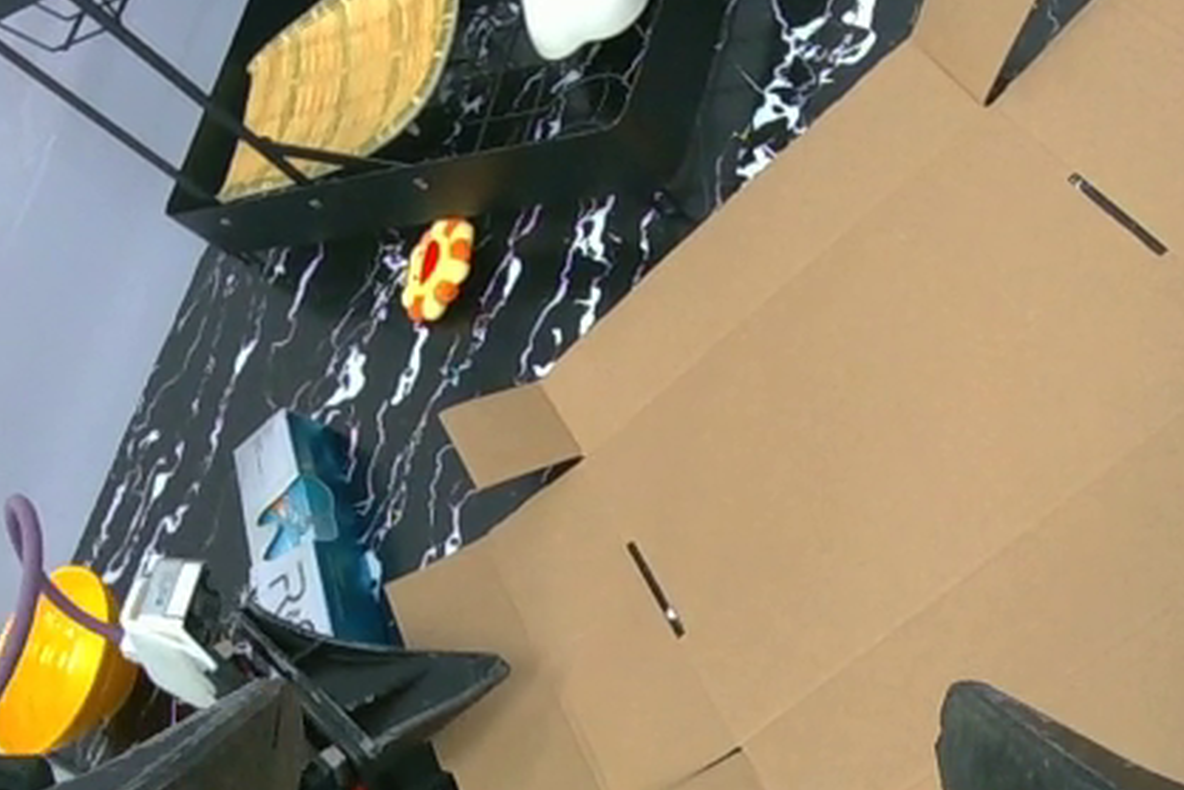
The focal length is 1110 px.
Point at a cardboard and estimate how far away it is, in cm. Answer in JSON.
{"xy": [936, 423], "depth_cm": 47.1}
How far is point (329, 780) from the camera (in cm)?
46.0
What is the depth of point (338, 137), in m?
0.73
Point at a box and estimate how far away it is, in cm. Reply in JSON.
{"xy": [312, 564], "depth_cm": 60.4}
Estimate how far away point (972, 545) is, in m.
0.44
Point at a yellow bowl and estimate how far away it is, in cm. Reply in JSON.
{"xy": [72, 678], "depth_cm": 68.9}
